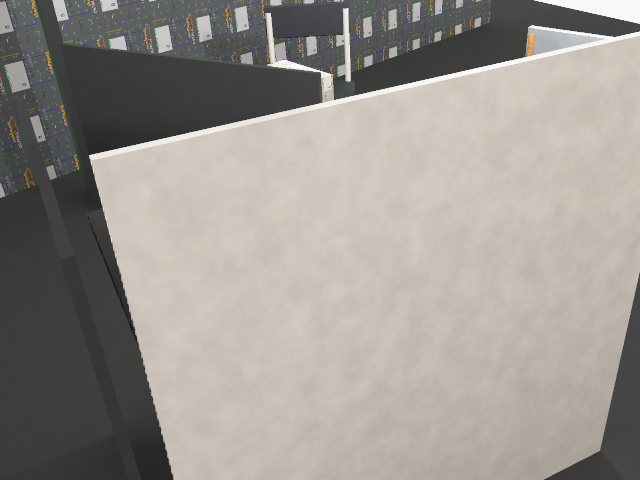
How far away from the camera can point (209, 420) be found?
3.825ft

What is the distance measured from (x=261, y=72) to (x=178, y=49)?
10.360 ft

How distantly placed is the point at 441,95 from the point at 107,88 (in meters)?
0.62

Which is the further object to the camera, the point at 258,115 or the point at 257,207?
the point at 258,115

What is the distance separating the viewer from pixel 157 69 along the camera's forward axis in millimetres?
1161

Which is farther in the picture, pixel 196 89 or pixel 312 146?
pixel 196 89

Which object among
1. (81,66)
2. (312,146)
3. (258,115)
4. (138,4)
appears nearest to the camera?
(312,146)

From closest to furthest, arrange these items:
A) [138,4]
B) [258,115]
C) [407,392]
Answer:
1. [258,115]
2. [407,392]
3. [138,4]

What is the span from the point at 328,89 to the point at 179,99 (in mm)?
506

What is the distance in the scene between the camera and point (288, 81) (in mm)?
1030

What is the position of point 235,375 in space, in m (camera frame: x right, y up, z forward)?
(-0.146, -0.234, 1.146)

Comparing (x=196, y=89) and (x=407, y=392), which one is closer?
(x=196, y=89)

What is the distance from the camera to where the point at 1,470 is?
1.94m

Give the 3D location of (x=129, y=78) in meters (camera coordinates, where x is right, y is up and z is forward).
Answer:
(-0.347, 0.294, 1.208)

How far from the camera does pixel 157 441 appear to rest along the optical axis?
6.568ft

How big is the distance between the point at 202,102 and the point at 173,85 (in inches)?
2.56

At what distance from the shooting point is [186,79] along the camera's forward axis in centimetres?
113.7

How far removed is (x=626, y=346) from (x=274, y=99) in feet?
5.63

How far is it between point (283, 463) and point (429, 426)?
0.35 meters

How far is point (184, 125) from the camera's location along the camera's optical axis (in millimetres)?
1193

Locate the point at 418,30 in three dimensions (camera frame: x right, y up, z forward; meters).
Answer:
(0.812, 1.728, 5.467)

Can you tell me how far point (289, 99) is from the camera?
104.6cm

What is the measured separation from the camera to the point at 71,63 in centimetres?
126.9
